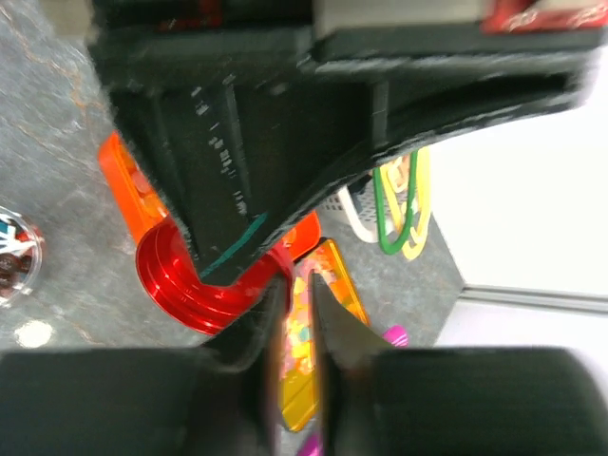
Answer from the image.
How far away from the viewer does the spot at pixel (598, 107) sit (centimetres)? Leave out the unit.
46.2
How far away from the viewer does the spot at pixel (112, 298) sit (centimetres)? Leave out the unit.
35.0
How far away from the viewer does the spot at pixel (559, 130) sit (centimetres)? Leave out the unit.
50.3
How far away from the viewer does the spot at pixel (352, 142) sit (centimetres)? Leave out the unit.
9.2
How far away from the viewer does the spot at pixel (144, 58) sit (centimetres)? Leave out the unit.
7.5
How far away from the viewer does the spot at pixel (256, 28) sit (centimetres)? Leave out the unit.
6.9
